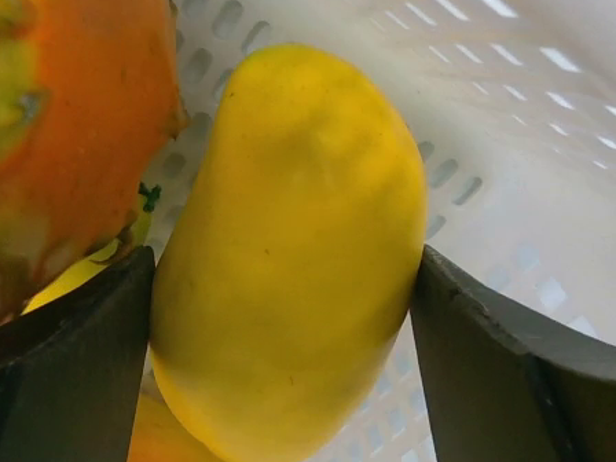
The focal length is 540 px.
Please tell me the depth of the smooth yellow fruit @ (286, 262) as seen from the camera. 4.4 inches
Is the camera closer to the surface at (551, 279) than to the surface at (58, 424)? no
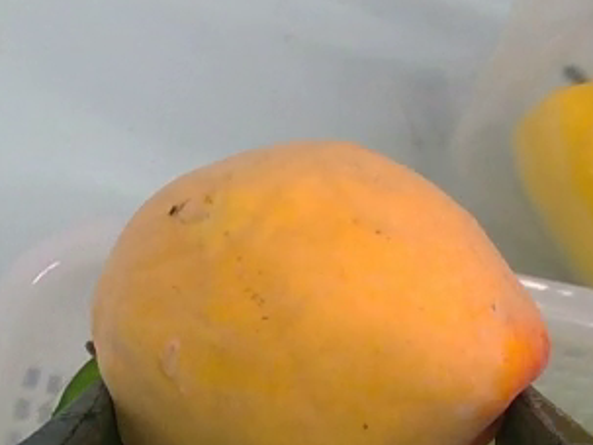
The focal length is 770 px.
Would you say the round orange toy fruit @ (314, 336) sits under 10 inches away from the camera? yes
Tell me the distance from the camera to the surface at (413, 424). 4.6 inches
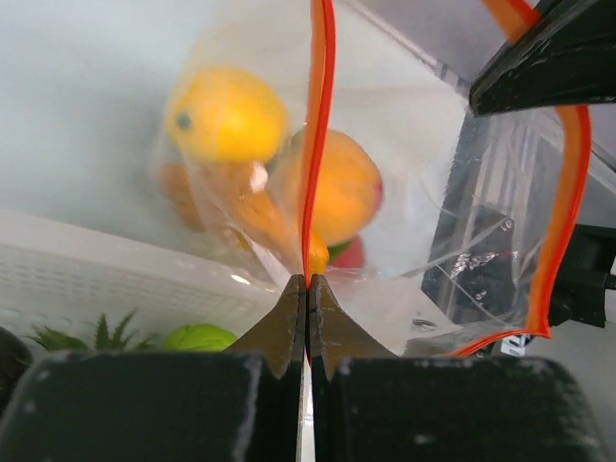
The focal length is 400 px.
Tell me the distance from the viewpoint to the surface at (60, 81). 12.7 inches
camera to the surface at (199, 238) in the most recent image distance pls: 13.7 inches
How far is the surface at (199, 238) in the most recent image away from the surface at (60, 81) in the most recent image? 6.6 inches
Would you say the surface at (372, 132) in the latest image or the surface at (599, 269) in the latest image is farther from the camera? the surface at (372, 132) in the latest image
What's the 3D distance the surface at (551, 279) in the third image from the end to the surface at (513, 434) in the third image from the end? 4.1 inches
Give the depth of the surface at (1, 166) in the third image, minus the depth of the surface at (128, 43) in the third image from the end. 8.0 inches
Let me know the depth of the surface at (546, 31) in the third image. 5.7 inches
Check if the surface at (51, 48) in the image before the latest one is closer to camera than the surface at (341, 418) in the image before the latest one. no
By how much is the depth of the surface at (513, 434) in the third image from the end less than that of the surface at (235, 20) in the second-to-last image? 12.1 inches
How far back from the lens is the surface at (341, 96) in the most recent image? 17.9 inches
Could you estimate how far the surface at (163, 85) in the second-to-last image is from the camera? 14.9 inches
